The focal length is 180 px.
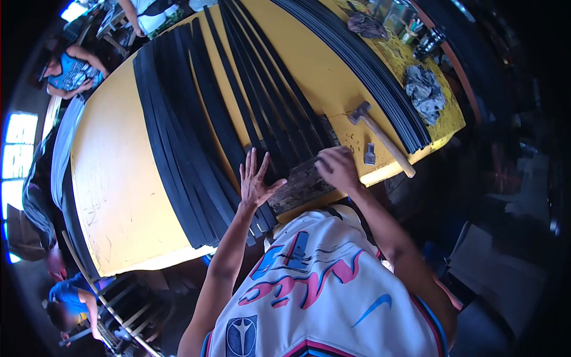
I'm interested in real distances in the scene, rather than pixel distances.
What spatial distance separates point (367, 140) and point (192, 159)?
61.7 centimetres

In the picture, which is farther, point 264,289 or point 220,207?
point 220,207

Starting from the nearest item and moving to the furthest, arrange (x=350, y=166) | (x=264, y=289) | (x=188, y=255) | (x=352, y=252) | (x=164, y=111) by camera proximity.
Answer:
(x=264, y=289) → (x=352, y=252) → (x=350, y=166) → (x=164, y=111) → (x=188, y=255)

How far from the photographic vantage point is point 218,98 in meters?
0.59

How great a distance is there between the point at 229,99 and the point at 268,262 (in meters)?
0.56

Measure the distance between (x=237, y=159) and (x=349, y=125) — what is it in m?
0.41

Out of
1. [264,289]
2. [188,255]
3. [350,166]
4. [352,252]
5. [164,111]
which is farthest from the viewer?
[188,255]

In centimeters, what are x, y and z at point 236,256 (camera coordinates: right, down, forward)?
(-11.7, 17.1, 43.5)

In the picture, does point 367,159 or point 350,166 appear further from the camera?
point 367,159

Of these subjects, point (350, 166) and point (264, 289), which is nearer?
point (264, 289)

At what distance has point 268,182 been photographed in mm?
570

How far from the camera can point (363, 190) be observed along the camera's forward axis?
17.57 inches

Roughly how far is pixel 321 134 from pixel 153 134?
0.64 metres

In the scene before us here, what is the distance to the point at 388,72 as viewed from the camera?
0.56 metres

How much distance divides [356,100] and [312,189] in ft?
1.23

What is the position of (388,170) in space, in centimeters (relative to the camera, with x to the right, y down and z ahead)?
(38.8, -6.8, 58.9)

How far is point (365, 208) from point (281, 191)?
0.847 feet

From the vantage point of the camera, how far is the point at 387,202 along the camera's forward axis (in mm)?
1352

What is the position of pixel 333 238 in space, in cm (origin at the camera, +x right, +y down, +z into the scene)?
(11.6, 11.2, 39.2)

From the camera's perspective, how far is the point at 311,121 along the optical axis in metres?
0.56

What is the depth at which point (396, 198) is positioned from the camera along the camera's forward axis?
132.4 centimetres

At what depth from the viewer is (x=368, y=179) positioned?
1.981 ft

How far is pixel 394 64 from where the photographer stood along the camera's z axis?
571mm
